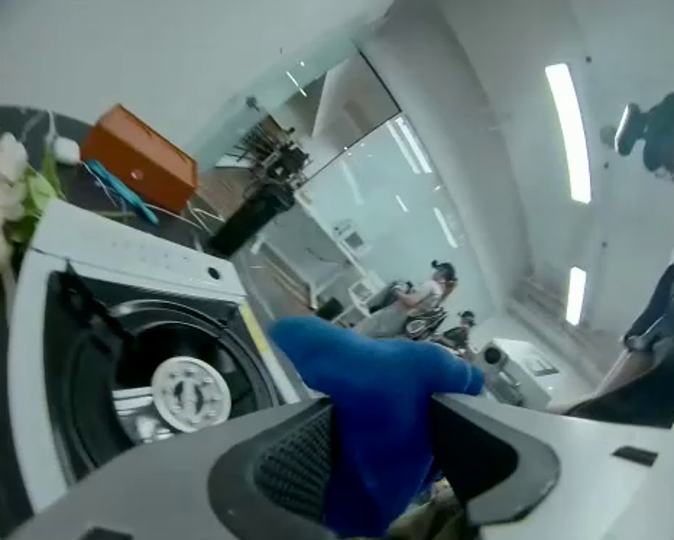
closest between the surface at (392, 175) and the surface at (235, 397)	The surface at (235, 397).
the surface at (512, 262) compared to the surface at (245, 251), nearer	The surface at (245, 251).
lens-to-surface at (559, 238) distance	6.4ft.
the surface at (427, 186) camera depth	8.4ft.
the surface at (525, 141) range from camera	5.7ft.
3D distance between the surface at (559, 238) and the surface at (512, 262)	3.1ft.
